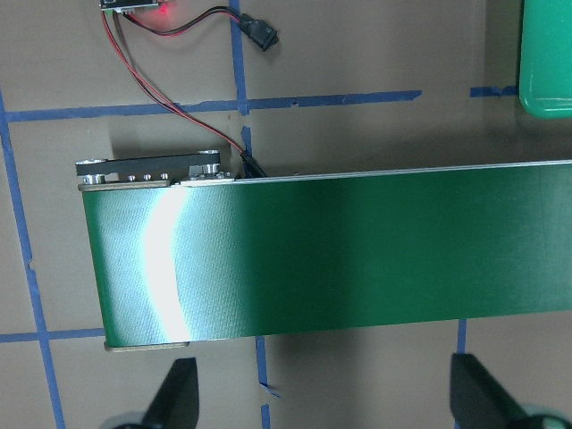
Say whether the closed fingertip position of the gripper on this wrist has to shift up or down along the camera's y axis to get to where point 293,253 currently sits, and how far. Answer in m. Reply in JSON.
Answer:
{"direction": "up", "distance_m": 0.023}

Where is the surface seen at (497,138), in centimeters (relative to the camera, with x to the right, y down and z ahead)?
(22.4, -8.3, 44.5)

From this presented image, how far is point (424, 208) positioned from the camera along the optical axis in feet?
1.246

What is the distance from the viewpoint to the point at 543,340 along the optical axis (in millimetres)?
502

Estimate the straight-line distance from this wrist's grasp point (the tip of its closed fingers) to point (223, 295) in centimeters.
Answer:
23.8

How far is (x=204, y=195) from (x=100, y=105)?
0.502ft

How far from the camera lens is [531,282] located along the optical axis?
40.4 centimetres

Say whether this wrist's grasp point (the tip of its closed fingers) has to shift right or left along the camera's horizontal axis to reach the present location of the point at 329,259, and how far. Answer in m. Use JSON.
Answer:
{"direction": "right", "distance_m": 0.026}

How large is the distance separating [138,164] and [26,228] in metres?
0.165

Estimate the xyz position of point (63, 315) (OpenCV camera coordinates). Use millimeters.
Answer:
(-249, 110, 459)

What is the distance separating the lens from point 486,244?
0.392m

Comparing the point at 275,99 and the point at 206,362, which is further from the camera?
the point at 206,362

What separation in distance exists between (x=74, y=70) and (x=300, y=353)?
1.266 feet

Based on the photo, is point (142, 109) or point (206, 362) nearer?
point (142, 109)

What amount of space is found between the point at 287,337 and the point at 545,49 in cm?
41.3

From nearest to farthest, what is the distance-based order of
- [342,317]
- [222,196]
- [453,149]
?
[222,196]
[342,317]
[453,149]

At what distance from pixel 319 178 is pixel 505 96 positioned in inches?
9.08

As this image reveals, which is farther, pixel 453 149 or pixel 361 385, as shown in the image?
pixel 361 385

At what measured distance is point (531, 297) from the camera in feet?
1.335

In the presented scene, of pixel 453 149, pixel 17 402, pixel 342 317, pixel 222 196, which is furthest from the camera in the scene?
pixel 17 402

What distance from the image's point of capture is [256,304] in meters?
0.390

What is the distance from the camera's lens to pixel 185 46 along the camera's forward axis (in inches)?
15.96

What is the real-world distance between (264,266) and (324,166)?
13.0 cm

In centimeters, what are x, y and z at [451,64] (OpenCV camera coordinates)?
(16.8, -15.6, 42.5)

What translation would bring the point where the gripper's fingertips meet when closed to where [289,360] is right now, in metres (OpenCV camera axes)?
(-0.012, 0.112, 0.327)

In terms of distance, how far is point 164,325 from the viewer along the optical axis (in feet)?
1.276

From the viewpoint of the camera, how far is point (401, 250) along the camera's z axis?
0.387m
